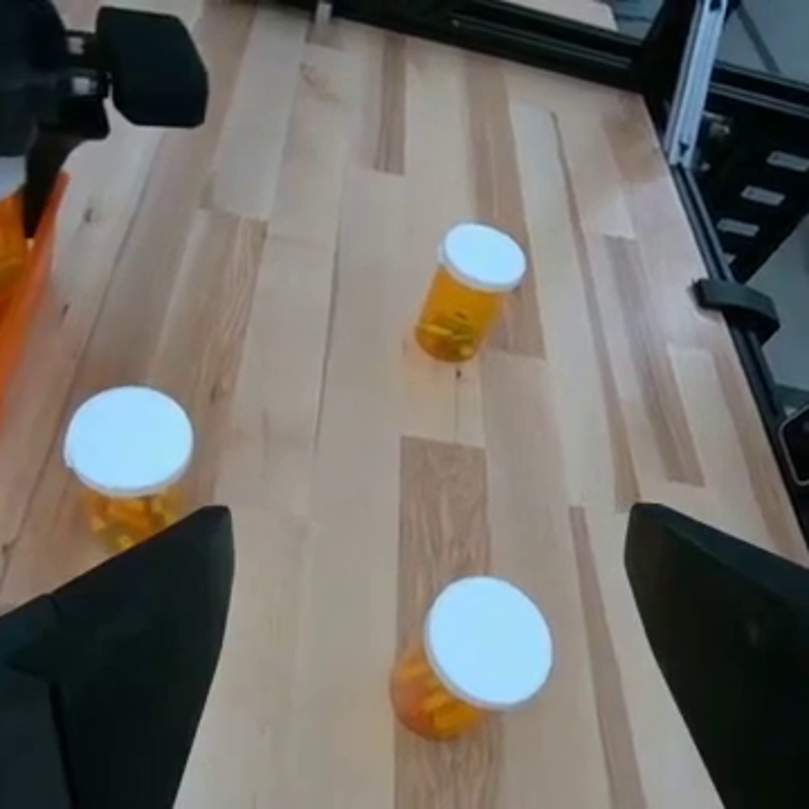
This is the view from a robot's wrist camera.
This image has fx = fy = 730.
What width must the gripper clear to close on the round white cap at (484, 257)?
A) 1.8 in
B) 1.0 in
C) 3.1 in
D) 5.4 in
A
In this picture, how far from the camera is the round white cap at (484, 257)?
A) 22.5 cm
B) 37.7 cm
B
